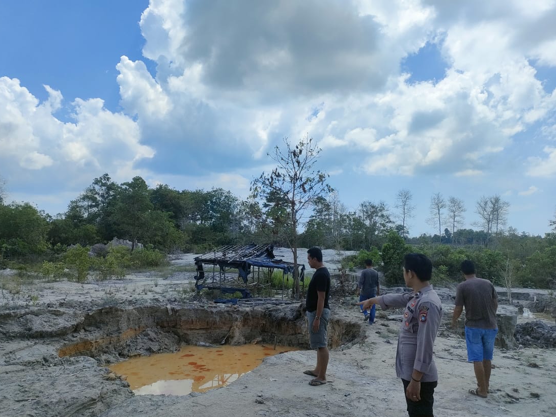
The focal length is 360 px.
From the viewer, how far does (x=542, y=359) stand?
6381 mm

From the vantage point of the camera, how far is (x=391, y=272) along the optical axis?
766 inches

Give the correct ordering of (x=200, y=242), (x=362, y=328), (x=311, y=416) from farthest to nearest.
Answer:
(x=200, y=242) > (x=362, y=328) > (x=311, y=416)

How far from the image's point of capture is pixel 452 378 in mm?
5222

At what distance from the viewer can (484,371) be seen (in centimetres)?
450

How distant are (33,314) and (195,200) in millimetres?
39555

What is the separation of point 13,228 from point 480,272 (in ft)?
107

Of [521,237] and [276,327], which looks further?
[521,237]

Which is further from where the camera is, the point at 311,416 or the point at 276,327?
the point at 276,327

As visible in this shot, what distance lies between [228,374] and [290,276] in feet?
27.9

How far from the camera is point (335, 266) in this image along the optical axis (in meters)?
24.5

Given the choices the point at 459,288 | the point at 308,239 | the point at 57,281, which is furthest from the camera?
the point at 308,239

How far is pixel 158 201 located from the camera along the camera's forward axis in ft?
150

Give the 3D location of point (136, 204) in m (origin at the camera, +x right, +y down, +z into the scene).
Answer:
(-12.75, -0.30, 32.36)

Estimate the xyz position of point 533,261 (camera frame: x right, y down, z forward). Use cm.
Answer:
(1380, 291, 1987)

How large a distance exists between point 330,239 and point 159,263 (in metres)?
16.0

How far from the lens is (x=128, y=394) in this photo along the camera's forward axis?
15.9ft

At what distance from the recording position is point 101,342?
8.07 m

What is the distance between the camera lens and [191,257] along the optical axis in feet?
104

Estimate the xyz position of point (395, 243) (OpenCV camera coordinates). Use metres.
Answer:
(6.43, 1.94, 19.95)

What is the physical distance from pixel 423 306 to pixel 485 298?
2.37 meters

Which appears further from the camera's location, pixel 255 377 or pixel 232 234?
pixel 232 234

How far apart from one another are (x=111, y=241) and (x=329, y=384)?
1409 inches
